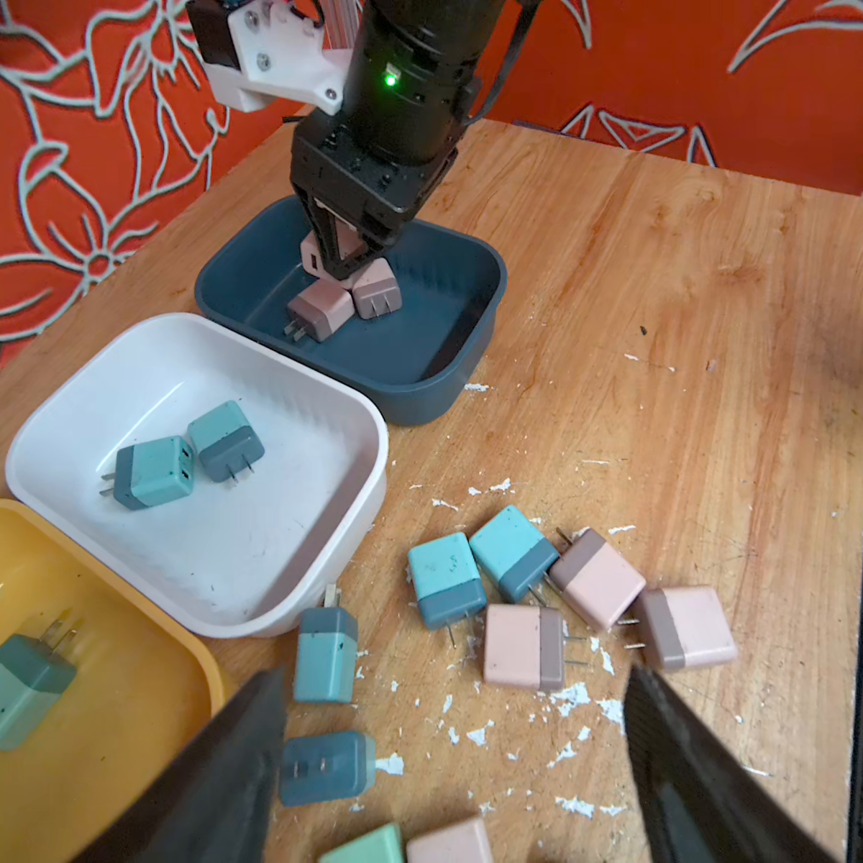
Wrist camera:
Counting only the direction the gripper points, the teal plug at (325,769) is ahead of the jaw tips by 7.6 centimetres.
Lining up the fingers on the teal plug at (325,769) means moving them 6.0 centimetres left and 16.2 centimetres down.
